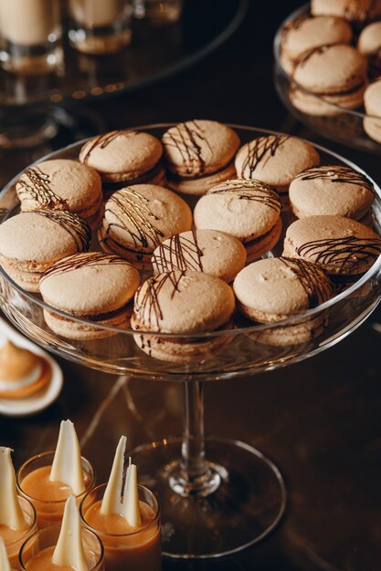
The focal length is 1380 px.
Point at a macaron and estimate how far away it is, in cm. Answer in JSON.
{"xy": [183, 316], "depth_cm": 67.8}
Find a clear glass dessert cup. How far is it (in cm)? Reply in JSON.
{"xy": [51, 542], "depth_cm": 68.7}
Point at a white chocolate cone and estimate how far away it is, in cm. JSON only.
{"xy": [115, 482], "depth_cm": 69.6}
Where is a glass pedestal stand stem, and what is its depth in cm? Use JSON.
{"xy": [194, 449], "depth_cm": 83.1}
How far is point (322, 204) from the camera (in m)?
0.75
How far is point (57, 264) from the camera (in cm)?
71.3
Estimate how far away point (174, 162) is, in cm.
79.2
